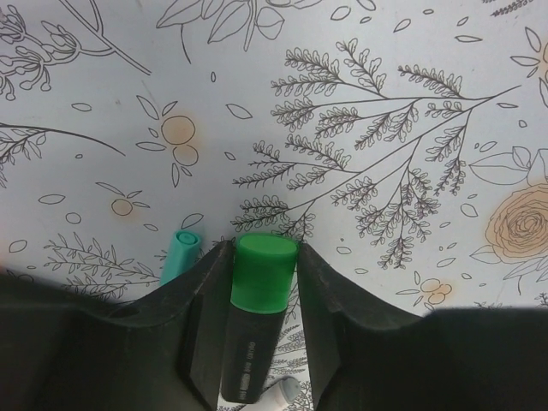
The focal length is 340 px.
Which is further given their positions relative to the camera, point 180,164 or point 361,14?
point 180,164

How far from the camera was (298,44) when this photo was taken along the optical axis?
114 millimetres

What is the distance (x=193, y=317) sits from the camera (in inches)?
3.02

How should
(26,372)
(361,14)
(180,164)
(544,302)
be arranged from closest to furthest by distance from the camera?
(26,372) → (361,14) → (180,164) → (544,302)

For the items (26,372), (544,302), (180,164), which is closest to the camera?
(26,372)

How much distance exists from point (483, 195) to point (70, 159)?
0.170 m

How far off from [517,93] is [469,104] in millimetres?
17

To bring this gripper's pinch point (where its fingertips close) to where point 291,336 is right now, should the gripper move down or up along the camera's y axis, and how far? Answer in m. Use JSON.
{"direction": "down", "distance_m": 0.049}

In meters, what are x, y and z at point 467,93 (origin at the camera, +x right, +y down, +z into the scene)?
(0.073, -0.042, 0.122)

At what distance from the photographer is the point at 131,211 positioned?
0.142m

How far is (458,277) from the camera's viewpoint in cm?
16.1

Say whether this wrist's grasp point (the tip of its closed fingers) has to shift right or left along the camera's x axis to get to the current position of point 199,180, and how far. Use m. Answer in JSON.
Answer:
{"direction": "left", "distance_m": 0.026}

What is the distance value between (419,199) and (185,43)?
0.361 feet

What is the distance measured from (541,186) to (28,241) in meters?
0.223

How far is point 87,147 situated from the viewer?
0.129 m

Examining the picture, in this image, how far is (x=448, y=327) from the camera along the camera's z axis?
0.108ft

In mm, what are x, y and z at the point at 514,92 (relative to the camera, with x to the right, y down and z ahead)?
(91, -43, 122)

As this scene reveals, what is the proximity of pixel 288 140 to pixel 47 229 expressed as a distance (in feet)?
0.363

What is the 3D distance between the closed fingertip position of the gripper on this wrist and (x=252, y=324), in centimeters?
3.4

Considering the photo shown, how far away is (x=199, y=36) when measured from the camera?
0.368 feet

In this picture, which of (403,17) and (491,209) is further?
(491,209)

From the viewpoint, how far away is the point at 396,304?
168mm

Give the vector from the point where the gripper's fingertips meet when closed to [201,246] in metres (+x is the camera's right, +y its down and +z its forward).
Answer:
(-0.028, -0.001, 0.001)

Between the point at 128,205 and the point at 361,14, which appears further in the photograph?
the point at 128,205

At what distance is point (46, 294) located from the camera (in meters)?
0.151

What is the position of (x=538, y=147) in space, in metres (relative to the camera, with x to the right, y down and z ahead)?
(0.108, -0.024, 0.132)

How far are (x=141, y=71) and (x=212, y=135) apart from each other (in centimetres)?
3.3
